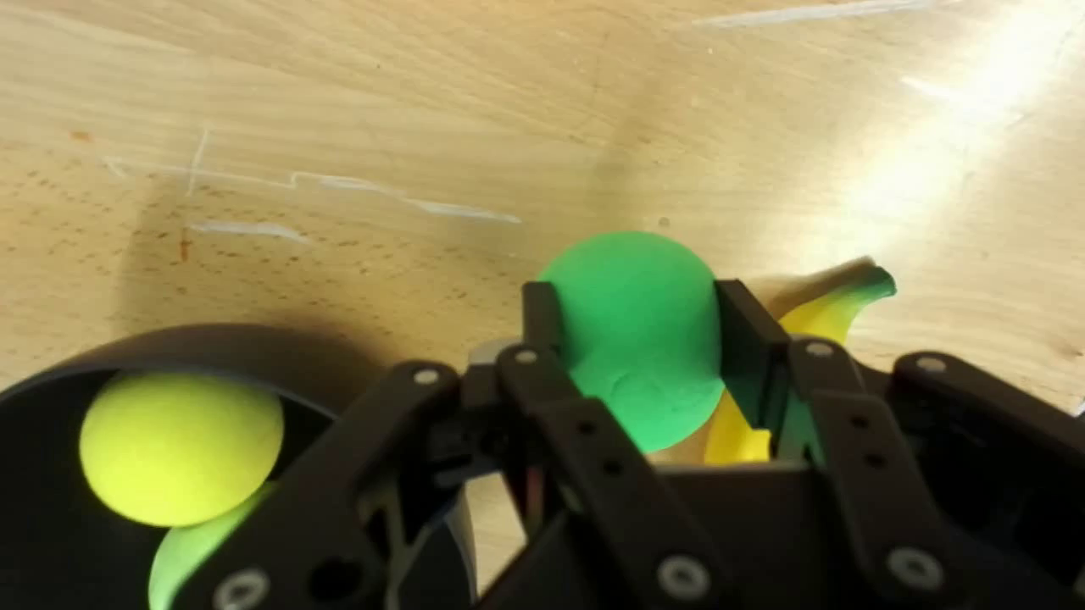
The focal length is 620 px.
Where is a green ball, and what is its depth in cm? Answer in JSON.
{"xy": [631, 374], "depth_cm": 15.2}
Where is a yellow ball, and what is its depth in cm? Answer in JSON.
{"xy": [181, 448], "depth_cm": 19.1}
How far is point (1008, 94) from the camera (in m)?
0.187
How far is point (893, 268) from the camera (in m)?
0.214
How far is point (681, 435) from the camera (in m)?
0.164
